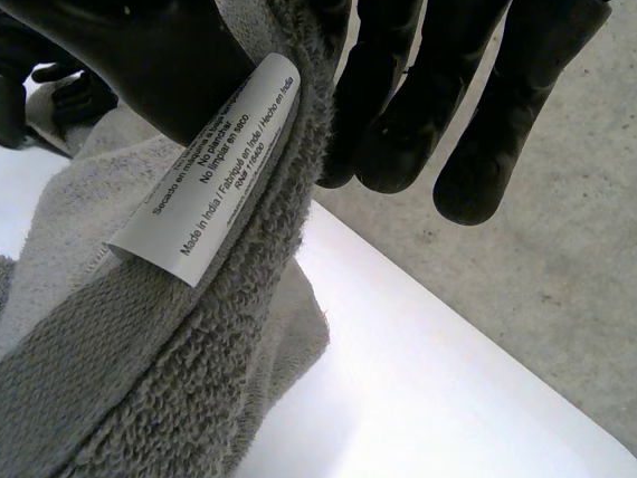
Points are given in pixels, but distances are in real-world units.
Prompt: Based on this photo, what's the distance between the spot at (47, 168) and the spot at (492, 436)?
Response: 47.2 cm

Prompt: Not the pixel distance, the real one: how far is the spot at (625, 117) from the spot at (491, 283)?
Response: 30.4 cm

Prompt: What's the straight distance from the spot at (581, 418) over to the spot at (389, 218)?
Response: 41.4 cm

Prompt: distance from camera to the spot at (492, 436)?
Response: 42.5 cm

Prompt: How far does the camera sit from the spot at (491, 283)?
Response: 69.5 cm

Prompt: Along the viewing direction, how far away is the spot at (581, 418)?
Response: 63.6 cm

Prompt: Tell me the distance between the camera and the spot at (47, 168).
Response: 37.2 cm

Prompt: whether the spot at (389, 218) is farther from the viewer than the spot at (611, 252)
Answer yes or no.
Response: yes

